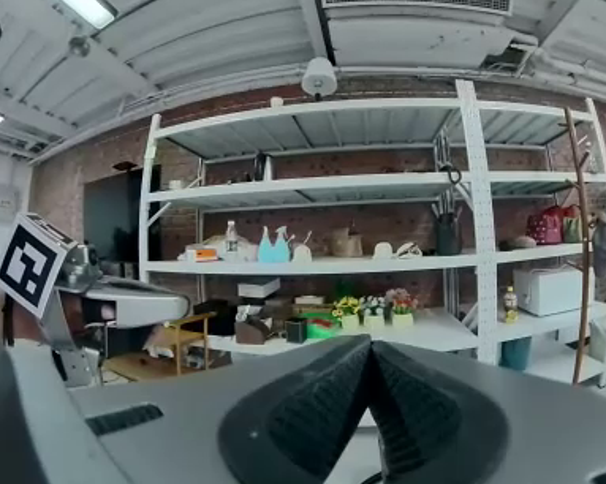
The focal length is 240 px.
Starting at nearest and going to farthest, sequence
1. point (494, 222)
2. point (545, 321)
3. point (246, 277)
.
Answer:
point (545, 321) < point (494, 222) < point (246, 277)

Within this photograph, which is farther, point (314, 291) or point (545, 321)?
point (314, 291)

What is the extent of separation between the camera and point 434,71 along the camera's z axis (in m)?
1.431

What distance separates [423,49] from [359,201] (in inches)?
50.45

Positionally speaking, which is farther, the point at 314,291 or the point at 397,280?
the point at 314,291

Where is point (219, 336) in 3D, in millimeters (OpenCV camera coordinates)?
(-517, 558, 1445)

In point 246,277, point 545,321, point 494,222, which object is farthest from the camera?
point 246,277

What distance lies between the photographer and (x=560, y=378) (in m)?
0.819

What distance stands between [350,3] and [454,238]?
1537 mm

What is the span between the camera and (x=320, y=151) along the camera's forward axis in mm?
1768

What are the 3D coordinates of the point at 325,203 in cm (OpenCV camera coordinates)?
(15.6, -28.5, 176.2)

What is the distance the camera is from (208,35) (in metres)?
1.719

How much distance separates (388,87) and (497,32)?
96.2 centimetres

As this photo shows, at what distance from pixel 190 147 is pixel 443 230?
1858 mm

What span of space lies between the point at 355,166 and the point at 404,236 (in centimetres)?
65.2

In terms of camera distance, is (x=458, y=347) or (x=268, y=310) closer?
(x=458, y=347)

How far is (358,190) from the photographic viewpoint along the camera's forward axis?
135.3 cm

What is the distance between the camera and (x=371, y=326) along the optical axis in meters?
1.339

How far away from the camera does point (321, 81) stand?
1.265 m

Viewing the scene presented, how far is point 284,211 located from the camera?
1.917 metres

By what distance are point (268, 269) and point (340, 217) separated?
781 mm

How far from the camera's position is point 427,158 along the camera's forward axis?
158.4 centimetres

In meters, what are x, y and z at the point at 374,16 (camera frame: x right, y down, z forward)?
(0.365, -1.492, 1.165)
